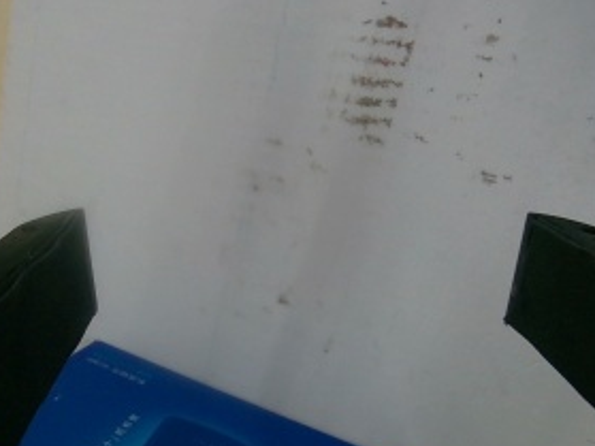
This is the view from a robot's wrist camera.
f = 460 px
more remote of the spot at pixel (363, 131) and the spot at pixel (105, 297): The spot at pixel (105, 297).
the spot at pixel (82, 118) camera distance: 314mm.
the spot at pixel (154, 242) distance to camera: 317mm.
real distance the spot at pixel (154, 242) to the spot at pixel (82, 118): 102mm.
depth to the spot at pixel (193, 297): 318mm.
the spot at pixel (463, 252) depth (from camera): 279mm.
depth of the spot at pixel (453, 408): 295mm.
